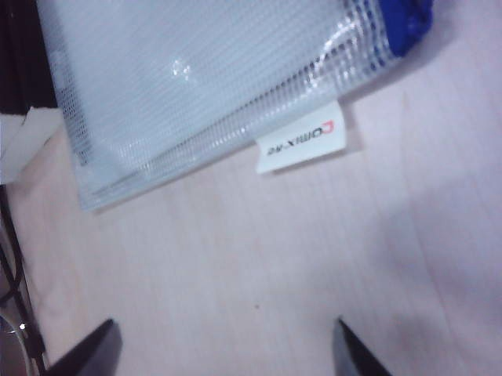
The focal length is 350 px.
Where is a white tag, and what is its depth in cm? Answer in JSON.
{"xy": [302, 146], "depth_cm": 12.9}
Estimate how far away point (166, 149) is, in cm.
18.9
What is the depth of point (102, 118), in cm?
23.5
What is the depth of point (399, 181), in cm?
10.7
